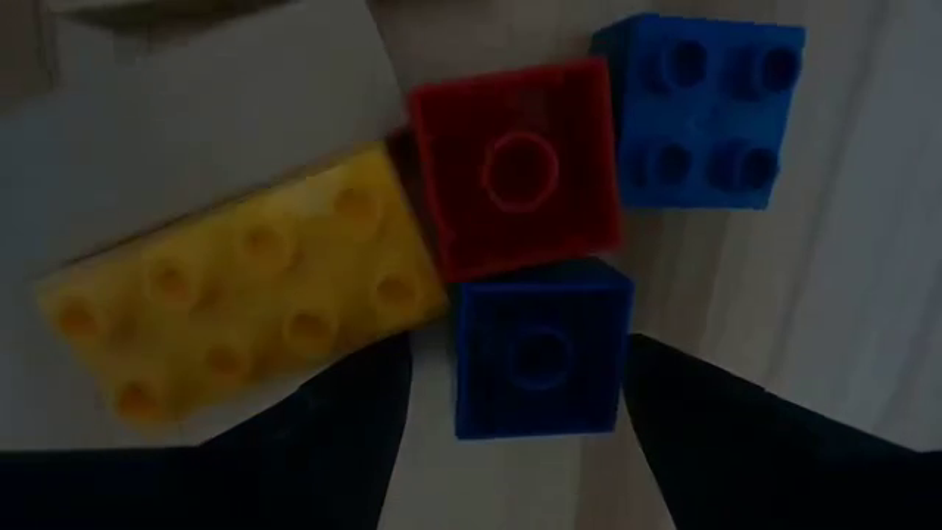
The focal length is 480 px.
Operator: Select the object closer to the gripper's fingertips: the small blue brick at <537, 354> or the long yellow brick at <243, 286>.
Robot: The small blue brick
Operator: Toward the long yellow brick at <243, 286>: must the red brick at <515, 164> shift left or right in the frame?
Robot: Left
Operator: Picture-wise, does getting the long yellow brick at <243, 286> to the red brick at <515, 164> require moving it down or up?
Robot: Up
